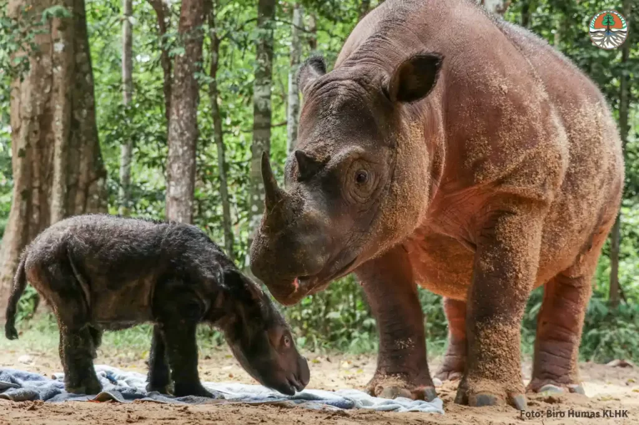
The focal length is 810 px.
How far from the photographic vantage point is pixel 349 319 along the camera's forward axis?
31.5ft

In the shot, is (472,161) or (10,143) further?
(10,143)

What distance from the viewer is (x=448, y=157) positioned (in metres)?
4.86

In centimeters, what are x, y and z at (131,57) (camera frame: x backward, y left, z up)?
(-1366, 318, 263)

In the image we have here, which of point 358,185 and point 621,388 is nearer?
point 358,185

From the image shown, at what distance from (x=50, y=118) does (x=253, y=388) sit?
218 inches

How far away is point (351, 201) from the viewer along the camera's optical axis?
4051 millimetres

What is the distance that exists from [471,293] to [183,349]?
1.77m

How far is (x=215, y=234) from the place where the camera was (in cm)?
1131

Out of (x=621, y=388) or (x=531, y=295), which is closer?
(x=621, y=388)

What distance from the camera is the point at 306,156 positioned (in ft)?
12.6

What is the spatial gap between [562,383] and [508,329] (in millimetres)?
1491

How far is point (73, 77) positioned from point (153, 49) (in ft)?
4.56

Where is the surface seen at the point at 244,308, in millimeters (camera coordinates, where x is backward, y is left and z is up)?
(-4801, 444, -571)

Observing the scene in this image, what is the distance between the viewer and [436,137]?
4.66 metres

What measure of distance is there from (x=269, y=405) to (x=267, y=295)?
805 millimetres

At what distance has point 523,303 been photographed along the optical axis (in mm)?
4957

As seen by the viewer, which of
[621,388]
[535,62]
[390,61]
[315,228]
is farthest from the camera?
[621,388]

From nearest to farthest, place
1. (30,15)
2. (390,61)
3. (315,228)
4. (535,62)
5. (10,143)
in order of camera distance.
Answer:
(315,228)
(390,61)
(535,62)
(30,15)
(10,143)

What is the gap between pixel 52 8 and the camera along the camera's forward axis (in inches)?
334

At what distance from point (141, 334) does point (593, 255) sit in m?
4.84

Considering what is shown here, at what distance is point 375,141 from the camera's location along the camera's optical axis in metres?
4.18

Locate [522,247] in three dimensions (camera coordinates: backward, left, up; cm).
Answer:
(-491, -124, -21)
